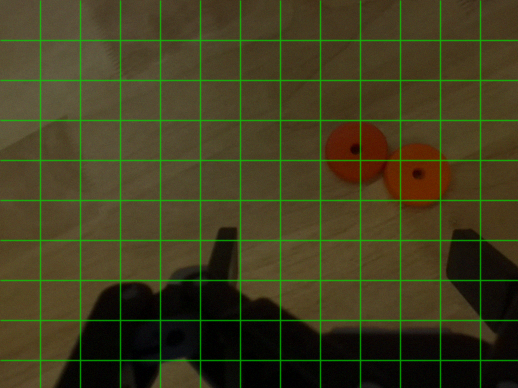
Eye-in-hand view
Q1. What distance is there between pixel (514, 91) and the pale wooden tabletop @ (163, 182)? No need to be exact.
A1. 22cm.

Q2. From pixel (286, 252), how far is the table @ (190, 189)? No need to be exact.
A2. 7cm.

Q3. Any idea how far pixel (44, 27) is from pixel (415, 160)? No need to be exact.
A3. 27cm.

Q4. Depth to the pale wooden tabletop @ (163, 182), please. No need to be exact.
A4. 26cm.

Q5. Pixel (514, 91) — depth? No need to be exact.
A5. 24cm.

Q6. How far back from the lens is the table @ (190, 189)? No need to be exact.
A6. 26cm.

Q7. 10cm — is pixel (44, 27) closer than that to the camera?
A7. No.

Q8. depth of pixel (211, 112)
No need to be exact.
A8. 26cm.

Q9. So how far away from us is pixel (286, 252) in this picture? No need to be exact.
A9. 24cm.

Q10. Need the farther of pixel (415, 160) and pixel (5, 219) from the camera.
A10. Pixel (5, 219).

